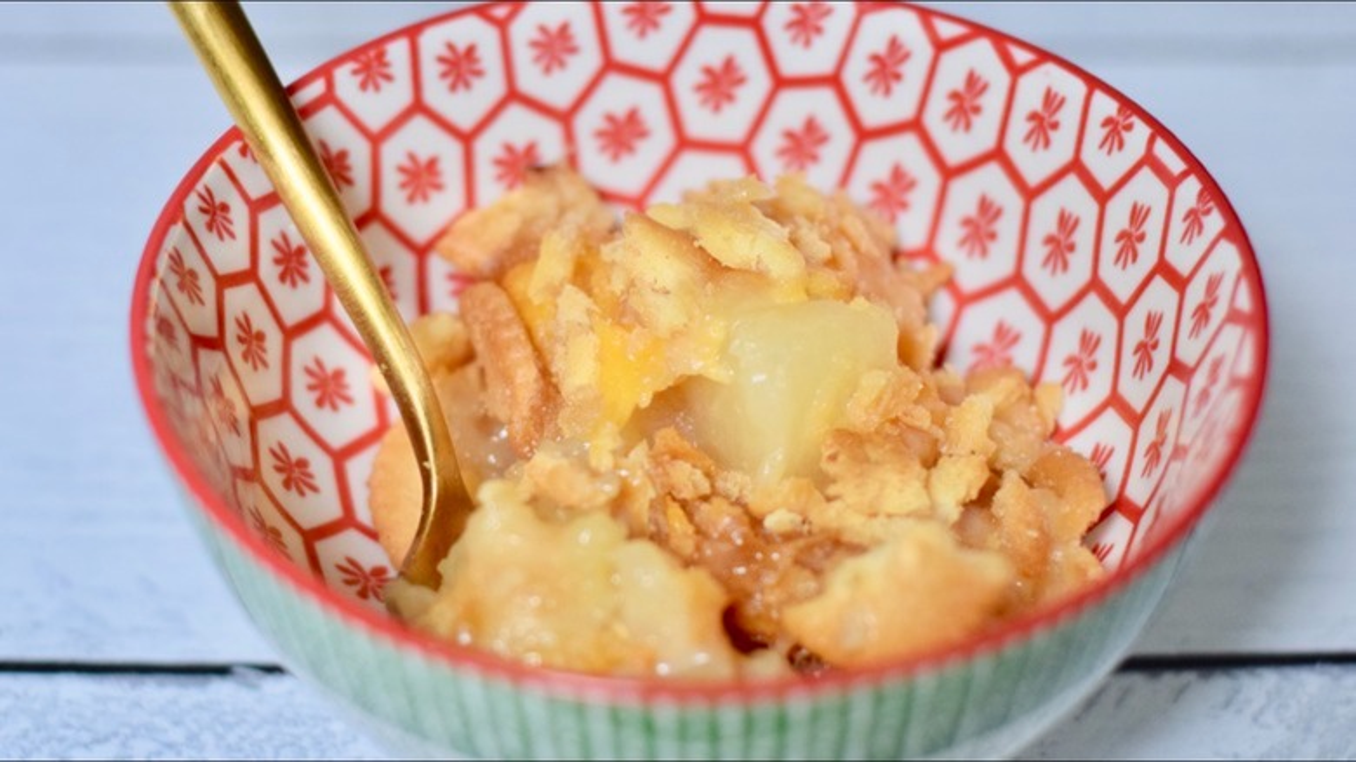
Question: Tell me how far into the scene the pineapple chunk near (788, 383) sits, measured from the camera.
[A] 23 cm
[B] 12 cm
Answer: [A] 23 cm

